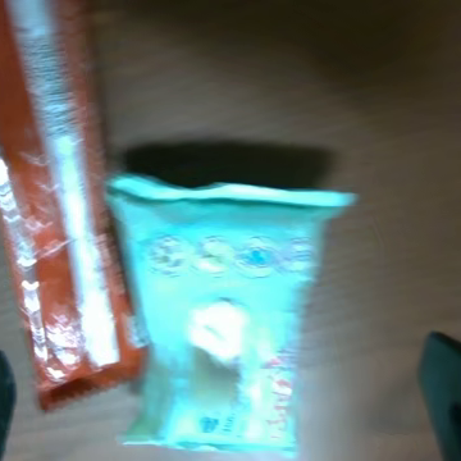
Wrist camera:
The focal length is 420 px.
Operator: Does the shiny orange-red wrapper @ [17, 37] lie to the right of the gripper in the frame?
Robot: No
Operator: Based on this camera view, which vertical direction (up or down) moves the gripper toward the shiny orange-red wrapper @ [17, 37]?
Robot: Up
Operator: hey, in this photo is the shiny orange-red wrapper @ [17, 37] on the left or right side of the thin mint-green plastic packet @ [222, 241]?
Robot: Left
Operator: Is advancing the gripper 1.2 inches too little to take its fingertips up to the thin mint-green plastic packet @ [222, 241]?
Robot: Yes
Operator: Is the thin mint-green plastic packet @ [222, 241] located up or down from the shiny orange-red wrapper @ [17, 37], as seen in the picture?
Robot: Down
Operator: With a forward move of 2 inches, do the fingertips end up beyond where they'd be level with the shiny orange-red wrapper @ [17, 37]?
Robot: No
